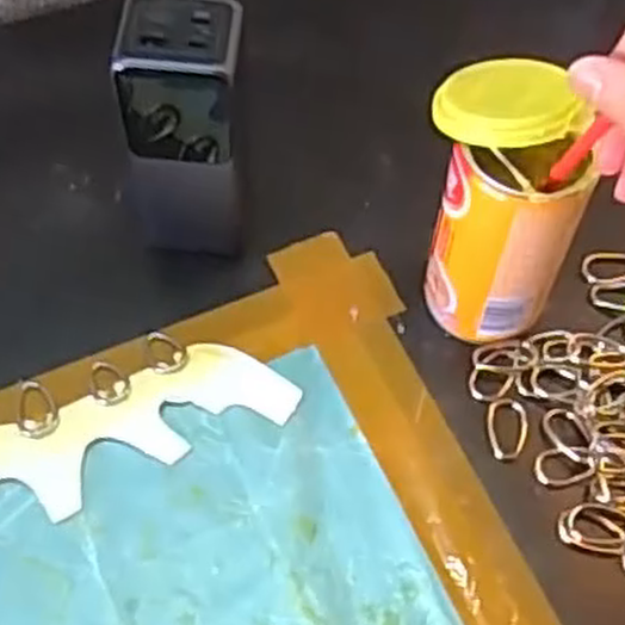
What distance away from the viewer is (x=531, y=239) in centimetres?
42.3

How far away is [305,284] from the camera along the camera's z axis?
513 mm

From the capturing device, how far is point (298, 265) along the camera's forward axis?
52.1cm

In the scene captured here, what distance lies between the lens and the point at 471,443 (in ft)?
1.529

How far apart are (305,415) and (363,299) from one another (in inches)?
3.03

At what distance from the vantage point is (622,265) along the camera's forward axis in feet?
1.720

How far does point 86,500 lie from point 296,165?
0.768 feet

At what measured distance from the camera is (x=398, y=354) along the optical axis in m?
0.492

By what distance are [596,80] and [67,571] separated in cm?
30.3

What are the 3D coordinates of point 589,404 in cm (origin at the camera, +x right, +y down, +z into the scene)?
(14.1, 4.7, 47.2)

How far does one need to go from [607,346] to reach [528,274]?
0.073 metres

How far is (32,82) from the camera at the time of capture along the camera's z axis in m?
0.601

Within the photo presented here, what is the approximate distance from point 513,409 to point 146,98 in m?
0.281

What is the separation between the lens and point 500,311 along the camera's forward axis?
47.3cm

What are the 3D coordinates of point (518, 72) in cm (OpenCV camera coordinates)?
(9.0, -10.3, 42.2)

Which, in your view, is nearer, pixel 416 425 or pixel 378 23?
pixel 416 425

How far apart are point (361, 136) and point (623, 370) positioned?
0.689 feet

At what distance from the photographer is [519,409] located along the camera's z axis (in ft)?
1.549

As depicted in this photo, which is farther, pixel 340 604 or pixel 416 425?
pixel 416 425

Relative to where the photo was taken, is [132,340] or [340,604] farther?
[132,340]

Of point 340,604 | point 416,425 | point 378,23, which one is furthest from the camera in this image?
point 378,23

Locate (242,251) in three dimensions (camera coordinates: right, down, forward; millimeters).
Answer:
(-38, -33, 530)

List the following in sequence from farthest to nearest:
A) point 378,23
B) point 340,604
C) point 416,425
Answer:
point 378,23 > point 416,425 > point 340,604
